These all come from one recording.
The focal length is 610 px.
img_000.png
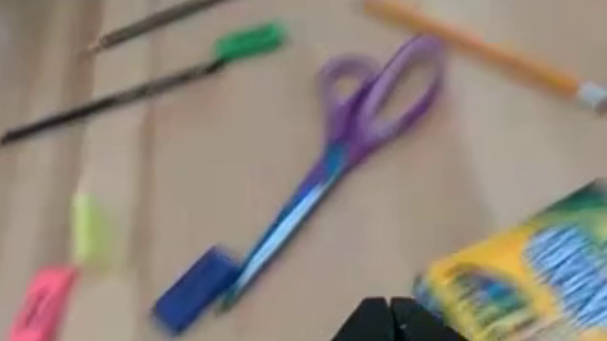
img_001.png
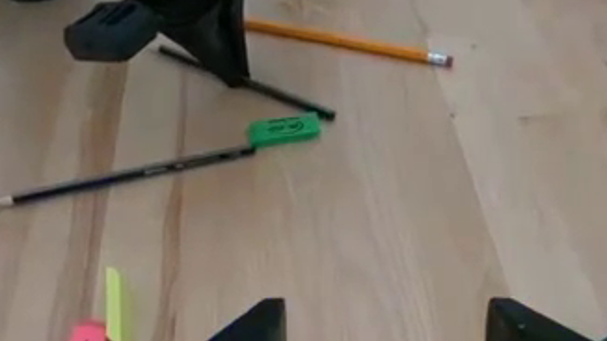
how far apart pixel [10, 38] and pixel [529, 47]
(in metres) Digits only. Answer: 0.424
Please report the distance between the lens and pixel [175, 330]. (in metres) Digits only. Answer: 0.329
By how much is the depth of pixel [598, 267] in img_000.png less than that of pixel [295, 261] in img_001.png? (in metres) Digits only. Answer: 0.099
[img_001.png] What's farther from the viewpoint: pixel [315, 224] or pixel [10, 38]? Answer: pixel [10, 38]
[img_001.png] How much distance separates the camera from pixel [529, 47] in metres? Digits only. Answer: 0.477
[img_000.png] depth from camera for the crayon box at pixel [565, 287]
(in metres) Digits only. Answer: 0.254
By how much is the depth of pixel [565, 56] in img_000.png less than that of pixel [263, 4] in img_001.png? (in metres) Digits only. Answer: 0.167
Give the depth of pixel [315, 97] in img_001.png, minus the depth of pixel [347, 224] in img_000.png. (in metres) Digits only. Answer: 0.122
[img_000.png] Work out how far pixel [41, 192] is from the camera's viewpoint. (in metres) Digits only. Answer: 0.388
